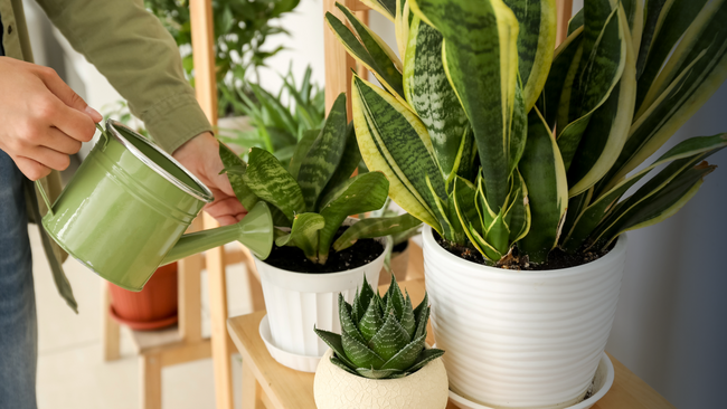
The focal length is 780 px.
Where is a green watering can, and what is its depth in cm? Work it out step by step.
Pixel: (139, 211)
Edges: (40, 193), (271, 234)
Apparent size = √((271 − 40)² + (234 − 193)²) = 235 px
Physical size ≈ 21.3 cm
Depth = focal length × physical size / apparent size = 780 × 21.3 / 235 = 70.7 cm
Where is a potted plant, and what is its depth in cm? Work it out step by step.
Pixel: (314, 230)
Edges: (308, 369), (341, 94)
Apparent size = √((341 − 308)² + (369 − 94)²) = 277 px
Physical size ≈ 28.6 cm
Depth = focal length × physical size / apparent size = 780 × 28.6 / 277 = 80.5 cm
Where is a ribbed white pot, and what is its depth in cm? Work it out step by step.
Pixel: (310, 302)
Edges: (270, 326), (390, 246)
Apparent size = √((390 − 270)² + (326 − 246)²) = 144 px
Physical size ≈ 15.0 cm
Depth = focal length × physical size / apparent size = 780 × 15.0 / 144 = 81.2 cm
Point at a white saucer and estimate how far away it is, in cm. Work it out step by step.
Pixel: (284, 354)
Edges: (260, 331), (314, 371)
Apparent size = √((314 − 260)² + (371 − 331)²) = 67 px
Physical size ≈ 7.2 cm
Depth = focal length × physical size / apparent size = 780 × 7.2 / 67 = 83.8 cm
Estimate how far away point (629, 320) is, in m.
1.021
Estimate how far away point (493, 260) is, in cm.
69.3
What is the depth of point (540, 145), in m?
0.650
